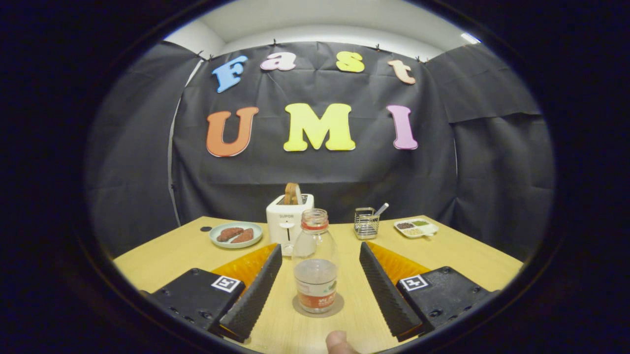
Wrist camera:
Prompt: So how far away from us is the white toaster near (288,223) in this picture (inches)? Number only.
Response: 14.3

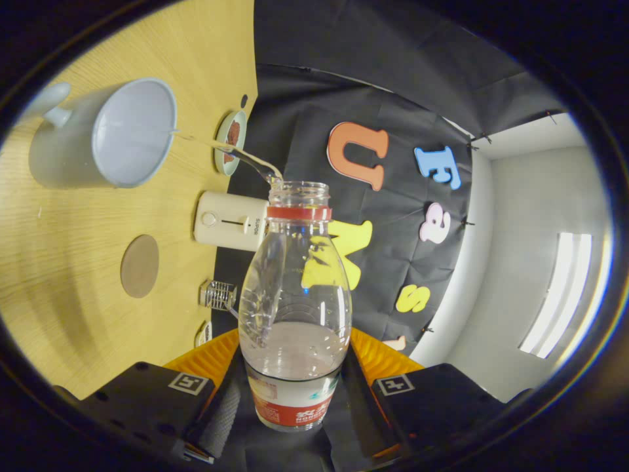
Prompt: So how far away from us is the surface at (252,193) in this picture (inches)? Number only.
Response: 30.0

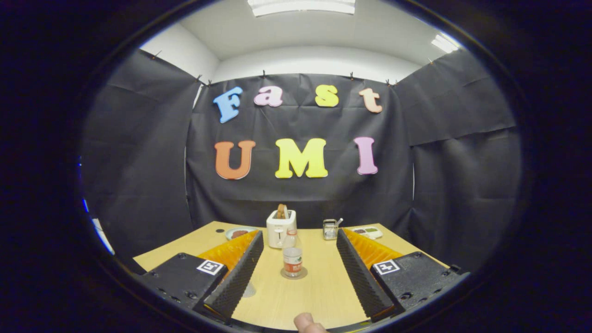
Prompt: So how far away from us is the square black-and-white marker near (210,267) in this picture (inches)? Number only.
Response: 2.4

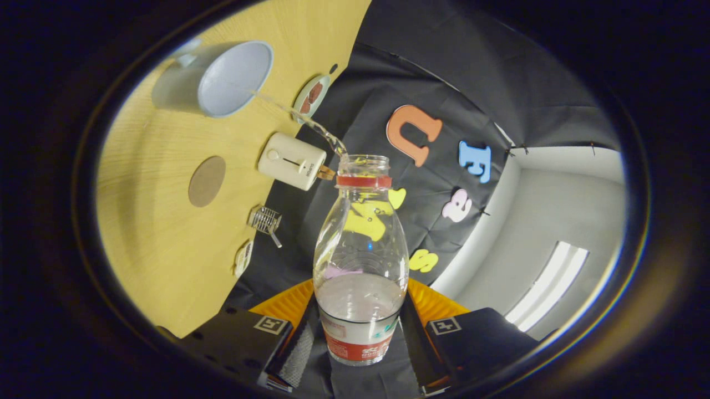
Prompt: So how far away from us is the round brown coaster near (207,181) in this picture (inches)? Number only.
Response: 8.7

